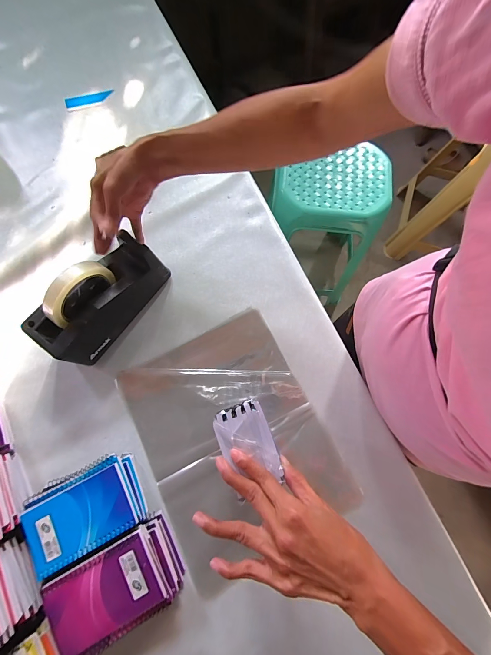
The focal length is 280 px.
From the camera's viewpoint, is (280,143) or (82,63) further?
(82,63)

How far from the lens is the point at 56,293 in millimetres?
367

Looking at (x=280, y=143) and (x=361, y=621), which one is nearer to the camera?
(x=361, y=621)

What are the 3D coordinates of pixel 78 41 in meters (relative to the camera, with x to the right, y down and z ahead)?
(-0.368, -0.631, 0.623)

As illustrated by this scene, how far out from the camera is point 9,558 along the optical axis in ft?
1.20

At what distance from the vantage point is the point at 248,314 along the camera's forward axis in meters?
0.48

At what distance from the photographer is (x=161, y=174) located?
1.228 feet

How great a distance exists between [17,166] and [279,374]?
0.64 m

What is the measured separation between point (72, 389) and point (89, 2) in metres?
0.88

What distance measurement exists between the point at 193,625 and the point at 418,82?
0.63 m

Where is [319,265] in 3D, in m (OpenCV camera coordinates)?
(0.380, -0.322, 1.459)

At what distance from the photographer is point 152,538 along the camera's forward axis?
38.0 centimetres

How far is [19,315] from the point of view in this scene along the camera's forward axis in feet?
1.57

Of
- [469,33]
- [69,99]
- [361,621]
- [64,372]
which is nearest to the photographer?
[469,33]

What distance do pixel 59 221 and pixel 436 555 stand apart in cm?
82.3

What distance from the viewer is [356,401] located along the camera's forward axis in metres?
0.45

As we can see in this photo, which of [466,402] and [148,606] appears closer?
[466,402]

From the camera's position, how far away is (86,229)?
1.660ft

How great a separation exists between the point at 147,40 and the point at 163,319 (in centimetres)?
63.8

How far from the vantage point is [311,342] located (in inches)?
18.39

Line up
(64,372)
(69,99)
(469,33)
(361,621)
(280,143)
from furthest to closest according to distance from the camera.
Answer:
(69,99) > (64,372) > (280,143) > (361,621) > (469,33)

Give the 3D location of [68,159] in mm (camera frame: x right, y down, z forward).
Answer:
(-344, -327, 551)

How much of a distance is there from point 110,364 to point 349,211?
736mm
